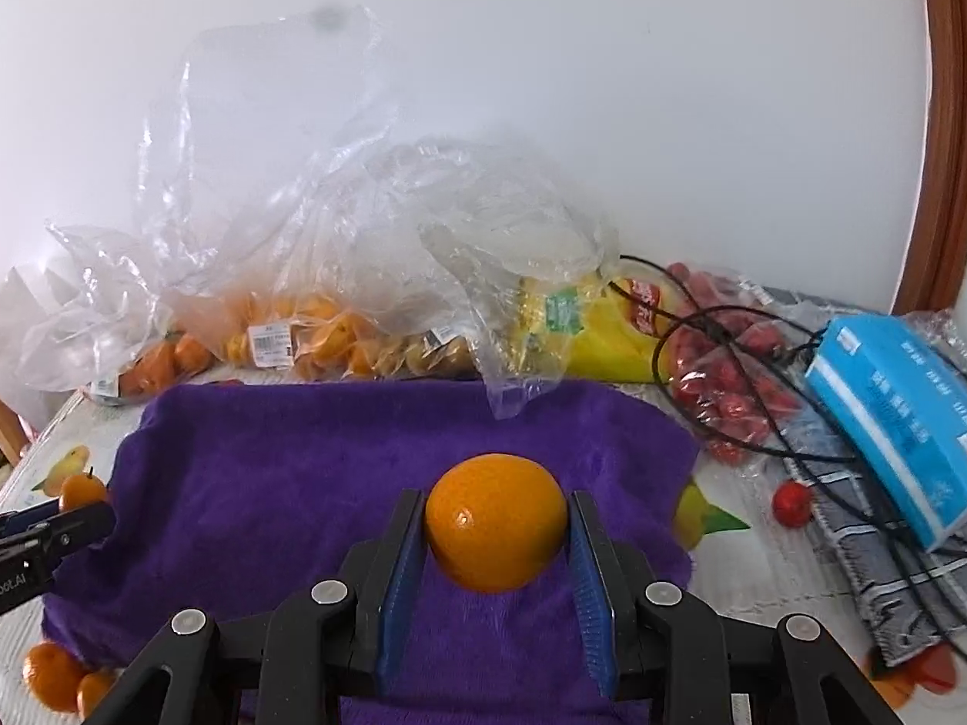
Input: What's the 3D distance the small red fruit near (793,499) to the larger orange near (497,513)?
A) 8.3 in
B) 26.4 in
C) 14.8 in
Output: A) 8.3 in
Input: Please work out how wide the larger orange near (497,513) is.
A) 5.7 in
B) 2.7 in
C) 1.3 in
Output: C) 1.3 in
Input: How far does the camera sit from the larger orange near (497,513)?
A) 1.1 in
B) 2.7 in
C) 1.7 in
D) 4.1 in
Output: D) 4.1 in
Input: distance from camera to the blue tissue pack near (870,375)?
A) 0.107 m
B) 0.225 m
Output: B) 0.225 m
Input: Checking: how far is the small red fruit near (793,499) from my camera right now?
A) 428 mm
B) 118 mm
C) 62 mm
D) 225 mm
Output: D) 225 mm
